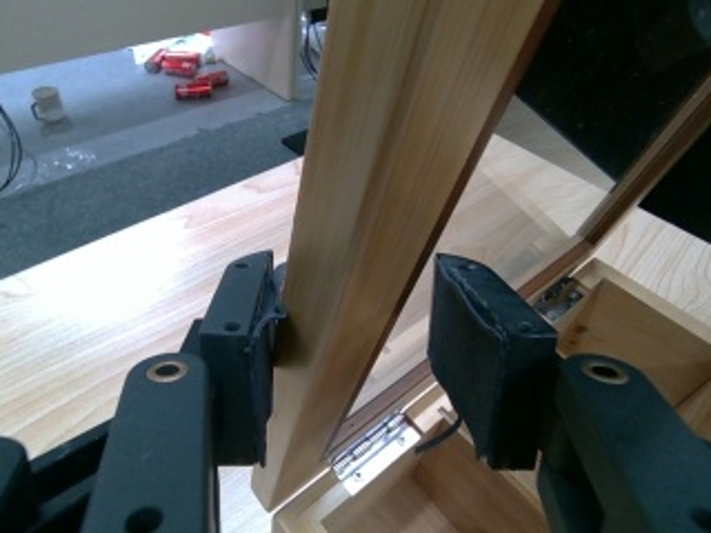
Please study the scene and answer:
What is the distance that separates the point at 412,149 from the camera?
0.210 feet

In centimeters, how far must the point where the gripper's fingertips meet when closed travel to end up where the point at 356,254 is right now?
4.2

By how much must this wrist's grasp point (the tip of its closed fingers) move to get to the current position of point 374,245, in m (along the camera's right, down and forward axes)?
(0.003, -0.011, -0.041)

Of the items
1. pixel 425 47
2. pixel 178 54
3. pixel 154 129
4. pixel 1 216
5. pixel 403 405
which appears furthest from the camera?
pixel 178 54

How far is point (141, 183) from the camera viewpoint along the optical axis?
4.750ft

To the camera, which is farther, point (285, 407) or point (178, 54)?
point (178, 54)

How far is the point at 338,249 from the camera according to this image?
74mm

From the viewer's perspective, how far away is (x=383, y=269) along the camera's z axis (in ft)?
0.261

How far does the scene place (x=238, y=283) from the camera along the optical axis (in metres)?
0.088

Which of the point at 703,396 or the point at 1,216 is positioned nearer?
the point at 703,396

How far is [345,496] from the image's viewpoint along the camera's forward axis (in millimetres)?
177

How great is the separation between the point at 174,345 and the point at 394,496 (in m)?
0.157

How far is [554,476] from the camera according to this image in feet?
0.239

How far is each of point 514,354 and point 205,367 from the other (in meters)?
0.046

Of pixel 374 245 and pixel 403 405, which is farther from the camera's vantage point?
pixel 403 405

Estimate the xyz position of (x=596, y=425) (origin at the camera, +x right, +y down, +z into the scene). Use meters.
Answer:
(0.029, 0.019, 0.062)

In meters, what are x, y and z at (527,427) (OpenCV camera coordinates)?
(0.027, 0.025, 0.078)

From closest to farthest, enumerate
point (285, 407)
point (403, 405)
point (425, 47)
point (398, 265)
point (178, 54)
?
1. point (425, 47)
2. point (398, 265)
3. point (285, 407)
4. point (403, 405)
5. point (178, 54)

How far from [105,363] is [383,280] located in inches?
10.12

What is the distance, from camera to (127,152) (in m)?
1.558

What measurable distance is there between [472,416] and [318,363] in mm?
28

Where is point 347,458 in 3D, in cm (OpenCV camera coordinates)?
(-0.3, 7.4, 18.6)

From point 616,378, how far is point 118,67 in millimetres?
2360

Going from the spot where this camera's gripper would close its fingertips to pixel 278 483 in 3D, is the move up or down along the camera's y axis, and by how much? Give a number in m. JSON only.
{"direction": "down", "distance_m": 0.059}

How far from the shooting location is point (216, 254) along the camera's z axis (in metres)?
0.357

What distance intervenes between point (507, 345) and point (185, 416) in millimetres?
47

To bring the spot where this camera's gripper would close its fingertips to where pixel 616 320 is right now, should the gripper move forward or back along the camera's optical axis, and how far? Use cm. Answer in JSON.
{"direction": "forward", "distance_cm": 17.1}
